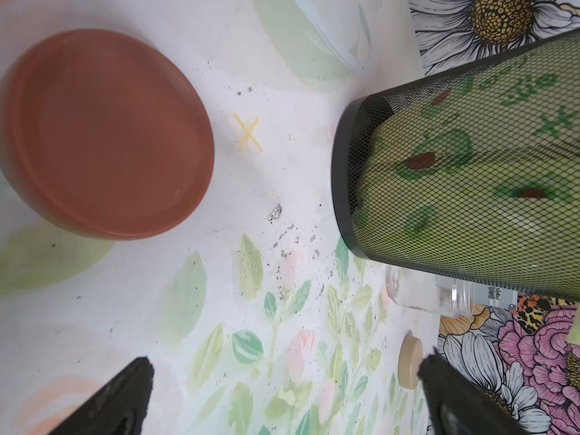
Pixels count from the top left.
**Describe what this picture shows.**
A gripper's dark fingertips reach in over a pale tabletop with a faded leaf pattern, where a reddish-brown round object, a black mesh container, a small clear jar and other items sit beside a bold flower-patterned surface.

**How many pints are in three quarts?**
There are six pints in three quarts.

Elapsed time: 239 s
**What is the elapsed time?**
239 seconds

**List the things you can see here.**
Reddish-brown round object, black mesh container, green avocado-patterned item, clear jar, small tan disc, leaf-patterned surface, floral fabric, gripper fingertips

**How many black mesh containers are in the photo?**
There is one black mesh container.

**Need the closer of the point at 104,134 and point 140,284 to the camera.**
Checking the point at 104,134 against point 140,284, the one with less depth is the point at 104,134.

